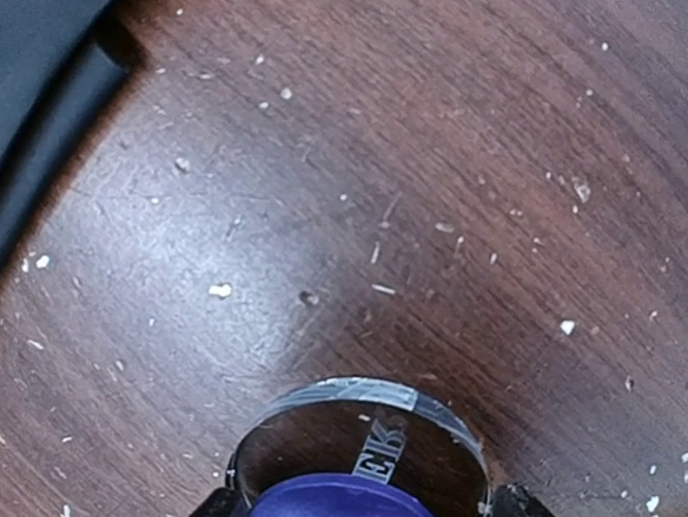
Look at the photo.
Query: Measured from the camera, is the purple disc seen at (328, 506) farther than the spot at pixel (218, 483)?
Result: no
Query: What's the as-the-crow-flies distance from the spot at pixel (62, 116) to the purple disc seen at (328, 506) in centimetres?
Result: They're about 9.6 centimetres apart.
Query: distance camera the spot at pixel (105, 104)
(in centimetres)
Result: Around 9.2 centimetres.
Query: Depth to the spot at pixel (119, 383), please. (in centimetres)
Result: That's 10.4 centimetres.
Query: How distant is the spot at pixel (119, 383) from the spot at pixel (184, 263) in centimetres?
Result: I'd say 3.8 centimetres.
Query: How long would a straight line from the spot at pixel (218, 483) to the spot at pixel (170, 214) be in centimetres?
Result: Close to 6.6 centimetres.
